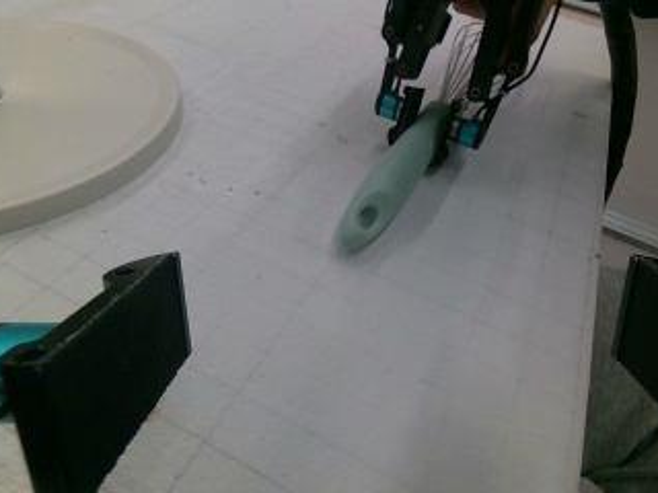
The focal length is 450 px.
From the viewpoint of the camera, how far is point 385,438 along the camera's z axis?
0.518 ft

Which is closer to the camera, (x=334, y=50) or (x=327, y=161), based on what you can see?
(x=327, y=161)

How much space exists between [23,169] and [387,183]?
176 millimetres

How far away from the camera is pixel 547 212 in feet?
0.832

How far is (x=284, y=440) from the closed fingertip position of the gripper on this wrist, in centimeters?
8.0

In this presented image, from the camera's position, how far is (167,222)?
0.727ft

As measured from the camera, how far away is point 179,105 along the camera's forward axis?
0.283 meters

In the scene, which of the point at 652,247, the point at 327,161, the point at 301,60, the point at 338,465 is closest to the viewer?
the point at 338,465

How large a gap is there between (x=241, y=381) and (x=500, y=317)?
0.116 m

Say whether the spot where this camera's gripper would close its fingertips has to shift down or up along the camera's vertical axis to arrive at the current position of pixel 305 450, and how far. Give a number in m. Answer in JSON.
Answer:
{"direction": "down", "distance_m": 0.063}

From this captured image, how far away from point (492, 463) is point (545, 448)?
2.3 cm

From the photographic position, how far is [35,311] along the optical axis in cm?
18.2

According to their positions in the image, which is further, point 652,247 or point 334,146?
point 652,247

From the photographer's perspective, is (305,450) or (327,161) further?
(327,161)

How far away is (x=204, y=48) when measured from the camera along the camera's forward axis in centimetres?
35.2

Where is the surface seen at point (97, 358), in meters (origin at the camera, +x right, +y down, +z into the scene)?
(-0.034, 0.016, 0.067)

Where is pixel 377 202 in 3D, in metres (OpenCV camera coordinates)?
(0.024, -0.022, 0.218)

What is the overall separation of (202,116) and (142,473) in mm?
211

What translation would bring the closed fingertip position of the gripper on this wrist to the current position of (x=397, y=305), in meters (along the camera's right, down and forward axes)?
(0.015, 0.019, 0.086)

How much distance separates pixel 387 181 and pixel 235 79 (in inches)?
6.49

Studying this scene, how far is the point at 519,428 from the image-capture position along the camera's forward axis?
164 mm

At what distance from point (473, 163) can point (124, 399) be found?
0.255m

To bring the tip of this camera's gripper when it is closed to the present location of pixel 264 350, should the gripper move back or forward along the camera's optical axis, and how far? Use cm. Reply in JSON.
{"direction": "forward", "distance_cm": 6.6}

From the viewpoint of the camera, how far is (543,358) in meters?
0.186

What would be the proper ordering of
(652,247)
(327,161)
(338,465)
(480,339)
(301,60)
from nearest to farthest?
(338,465)
(480,339)
(327,161)
(301,60)
(652,247)

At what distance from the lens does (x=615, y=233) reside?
1187mm

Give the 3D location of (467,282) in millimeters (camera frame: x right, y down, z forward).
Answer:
(67, 17, 212)
